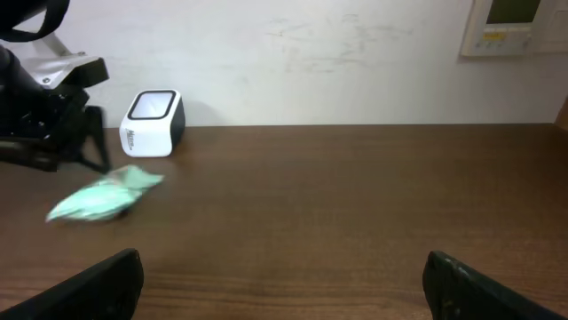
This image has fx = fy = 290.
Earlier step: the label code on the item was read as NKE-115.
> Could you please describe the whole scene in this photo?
A dark brown wooden surface stands against a white wall, with a small white and black device with a dark screen near the back left. At the left, a black gripper is near a blurry pale green item that looks soft, like a cloth or packet. Dark gripper fingers show at the lower corners, and a pale panel is mounted on the wall at the upper right.
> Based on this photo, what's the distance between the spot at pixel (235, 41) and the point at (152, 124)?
The distance of the spot at pixel (235, 41) from the point at (152, 124) is about 0.222 m.
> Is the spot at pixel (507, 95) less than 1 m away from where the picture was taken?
Yep.
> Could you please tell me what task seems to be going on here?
Handling a pale green, soft-looking item
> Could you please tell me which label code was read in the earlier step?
NKE-115
